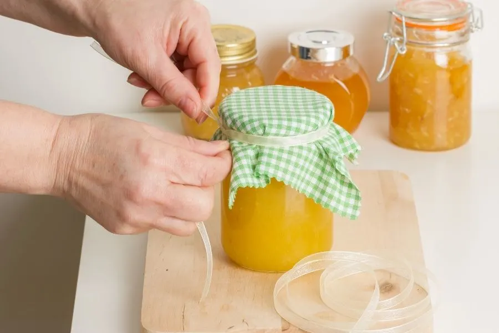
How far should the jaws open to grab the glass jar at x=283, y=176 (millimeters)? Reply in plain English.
The true width of the glass jar at x=283, y=176 is 89 millimeters.
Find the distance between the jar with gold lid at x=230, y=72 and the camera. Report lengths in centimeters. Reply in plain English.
From the viewpoint of this photo, the jar with gold lid at x=230, y=72 is 99.1 centimeters away.
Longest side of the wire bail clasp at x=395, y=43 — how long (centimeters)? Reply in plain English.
Taking its longest dimension, the wire bail clasp at x=395, y=43 measures about 5.9 centimeters.
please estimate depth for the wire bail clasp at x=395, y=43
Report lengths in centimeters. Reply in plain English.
Looking through the camera, the wire bail clasp at x=395, y=43 is about 96.6 centimeters away.
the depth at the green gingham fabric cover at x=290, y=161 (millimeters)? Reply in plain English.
The depth of the green gingham fabric cover at x=290, y=161 is 780 millimeters.
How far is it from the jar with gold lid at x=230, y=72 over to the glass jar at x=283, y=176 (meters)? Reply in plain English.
In the real scene, the jar with gold lid at x=230, y=72 and the glass jar at x=283, y=176 are separated by 0.236 meters, point to point.
